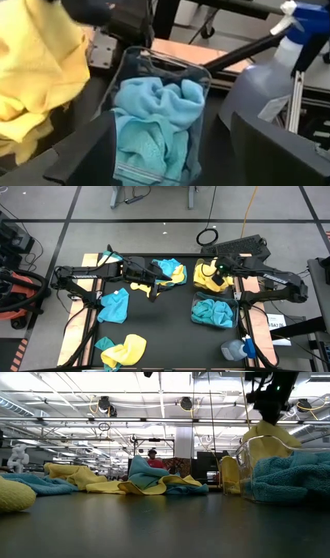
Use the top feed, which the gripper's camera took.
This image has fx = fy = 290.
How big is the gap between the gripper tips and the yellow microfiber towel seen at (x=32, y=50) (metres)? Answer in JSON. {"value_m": 0.31}
